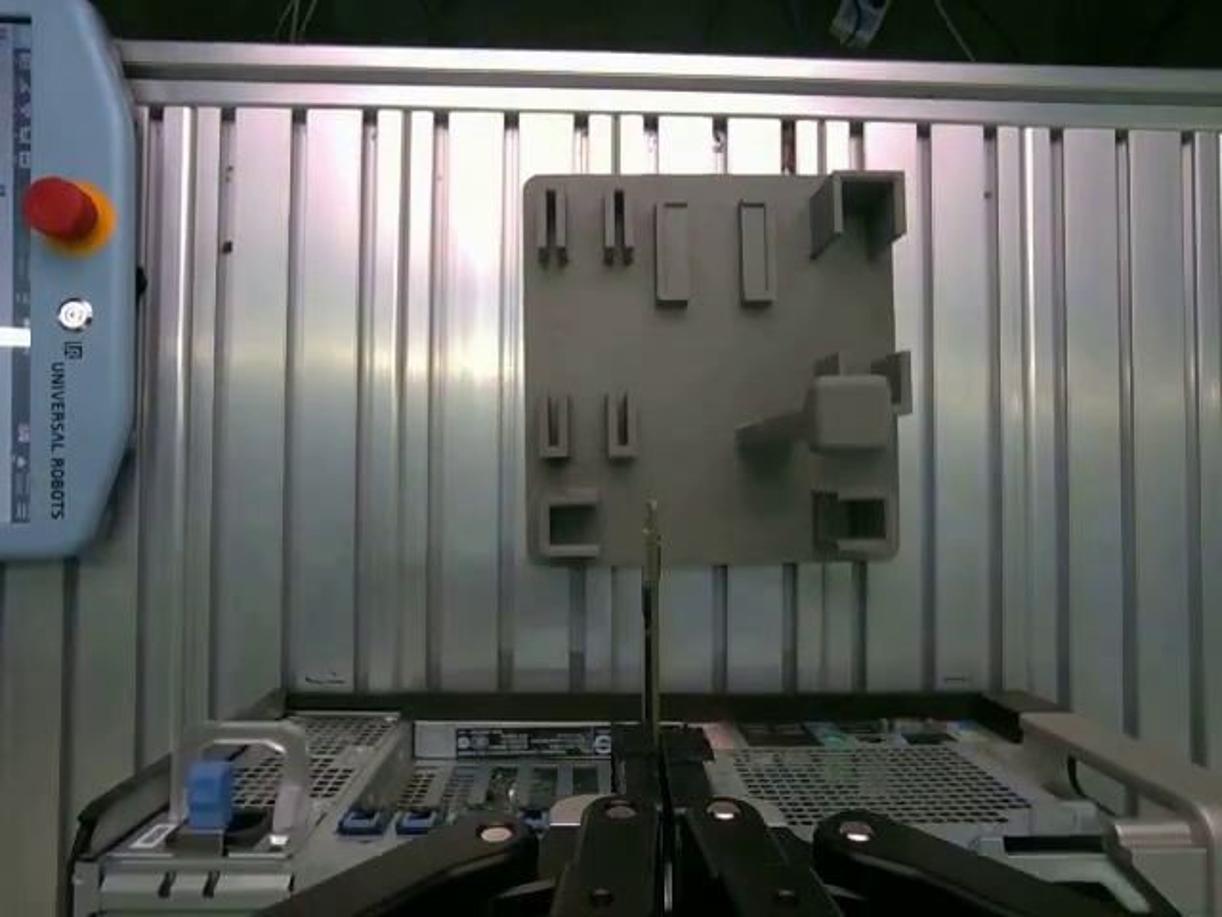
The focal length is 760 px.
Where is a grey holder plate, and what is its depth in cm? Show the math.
Position in the image: (718, 373)
Endpoints: (714, 176), (720, 562)
Size in pixels = sqrt((720 - 714)^2 + (562 - 176)^2) = 386 px
True size ≈ 21.5 cm
Depth = focal length * true size / size in pixels = 760 * 21.5 / 386 = 42.3 cm
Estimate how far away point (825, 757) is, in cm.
34.9
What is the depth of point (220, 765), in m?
0.255
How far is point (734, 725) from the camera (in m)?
0.396
